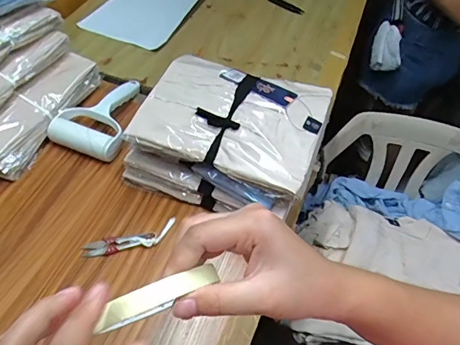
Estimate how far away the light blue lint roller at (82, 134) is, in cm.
72.6
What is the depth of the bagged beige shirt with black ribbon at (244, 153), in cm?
61.0
